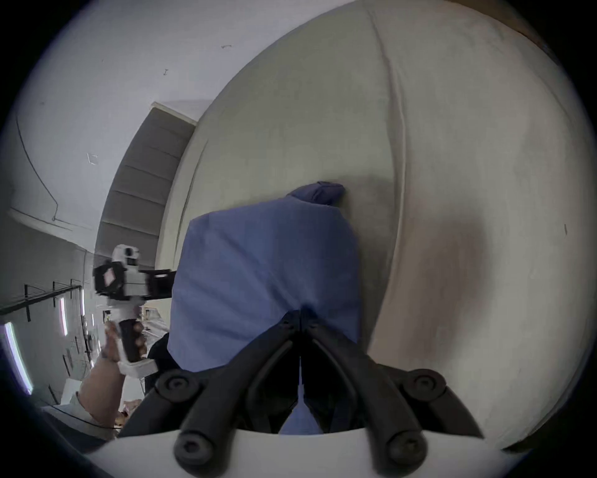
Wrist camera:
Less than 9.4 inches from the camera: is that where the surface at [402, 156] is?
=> Yes.
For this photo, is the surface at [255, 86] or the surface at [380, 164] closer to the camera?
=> The surface at [380, 164].
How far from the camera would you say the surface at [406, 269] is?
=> 3.4 inches.
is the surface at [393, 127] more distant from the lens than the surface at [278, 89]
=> No.
